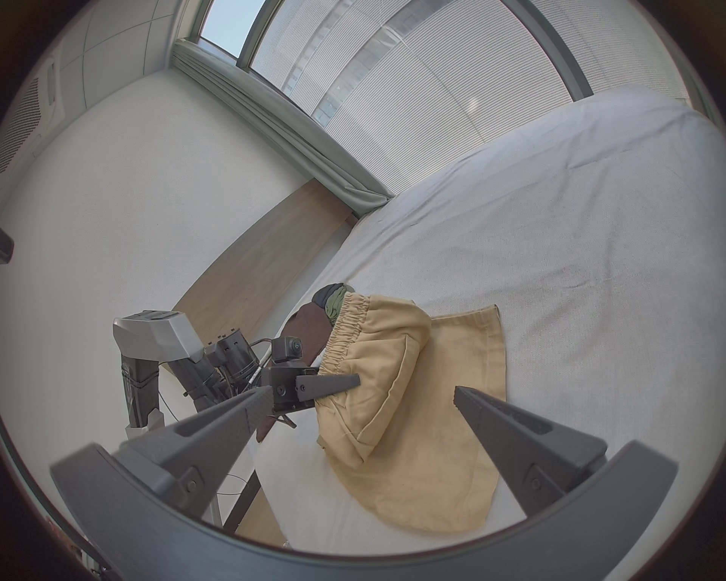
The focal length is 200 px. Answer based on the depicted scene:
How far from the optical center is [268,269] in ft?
3.30

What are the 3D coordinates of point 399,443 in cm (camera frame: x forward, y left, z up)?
(20.1, -4.5, -18.4)

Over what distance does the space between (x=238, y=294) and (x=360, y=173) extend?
1.03m

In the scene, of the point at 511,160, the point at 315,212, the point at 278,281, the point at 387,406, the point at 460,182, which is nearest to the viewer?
the point at 387,406

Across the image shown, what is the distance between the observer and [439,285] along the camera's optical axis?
0.34 metres

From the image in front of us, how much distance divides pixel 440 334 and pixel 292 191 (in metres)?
1.35

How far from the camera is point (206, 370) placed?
0.23 meters

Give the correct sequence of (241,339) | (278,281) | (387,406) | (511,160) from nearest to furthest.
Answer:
(387,406) → (241,339) → (511,160) → (278,281)

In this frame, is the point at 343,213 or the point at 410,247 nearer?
the point at 410,247

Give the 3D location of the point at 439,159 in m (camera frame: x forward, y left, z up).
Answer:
(1.020, -0.479, 0.815)

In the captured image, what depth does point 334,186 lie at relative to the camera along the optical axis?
121.4cm

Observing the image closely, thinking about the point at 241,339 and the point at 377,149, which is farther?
the point at 377,149

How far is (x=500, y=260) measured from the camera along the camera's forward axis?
0.27m

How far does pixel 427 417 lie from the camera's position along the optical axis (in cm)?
20.2

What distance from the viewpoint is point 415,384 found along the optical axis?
246mm

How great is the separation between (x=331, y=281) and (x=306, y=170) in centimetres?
94.7

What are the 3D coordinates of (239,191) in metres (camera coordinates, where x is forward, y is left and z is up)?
(1.007, 0.755, 0.612)

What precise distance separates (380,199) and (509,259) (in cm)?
112.7

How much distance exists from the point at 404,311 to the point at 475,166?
2.429ft

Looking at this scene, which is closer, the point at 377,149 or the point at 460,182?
the point at 460,182

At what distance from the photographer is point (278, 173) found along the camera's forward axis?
1.18 meters

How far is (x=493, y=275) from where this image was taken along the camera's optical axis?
0.26m

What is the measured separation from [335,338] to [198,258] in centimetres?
104.3
